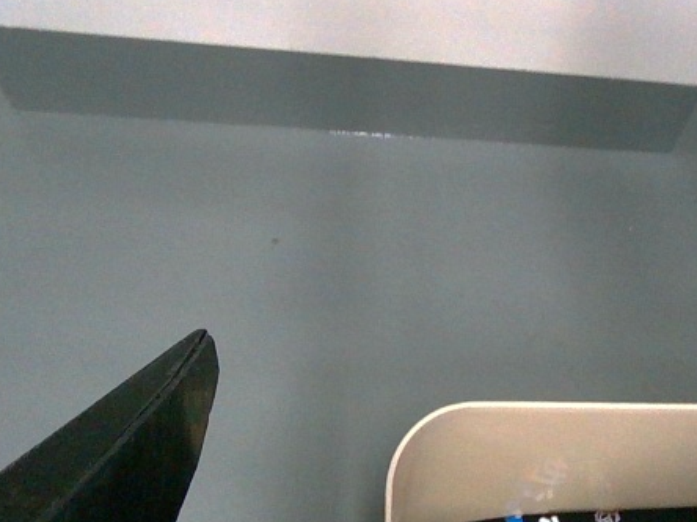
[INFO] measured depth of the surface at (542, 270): 72 centimetres
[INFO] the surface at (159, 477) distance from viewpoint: 9 centimetres
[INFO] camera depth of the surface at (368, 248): 73 centimetres
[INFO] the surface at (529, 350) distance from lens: 65 centimetres
